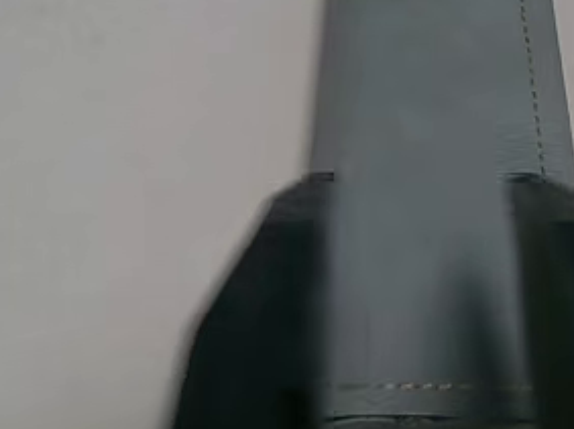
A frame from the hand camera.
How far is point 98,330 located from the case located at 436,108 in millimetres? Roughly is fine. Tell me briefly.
Roughly 89 mm.
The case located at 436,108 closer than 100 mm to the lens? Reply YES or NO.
NO
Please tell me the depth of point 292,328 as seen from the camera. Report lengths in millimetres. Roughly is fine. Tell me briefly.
It's about 88 mm away.
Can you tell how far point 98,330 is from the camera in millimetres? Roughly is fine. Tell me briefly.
Looks like 183 mm.
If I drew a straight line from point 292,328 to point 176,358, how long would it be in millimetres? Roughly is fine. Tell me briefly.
I get 93 mm.
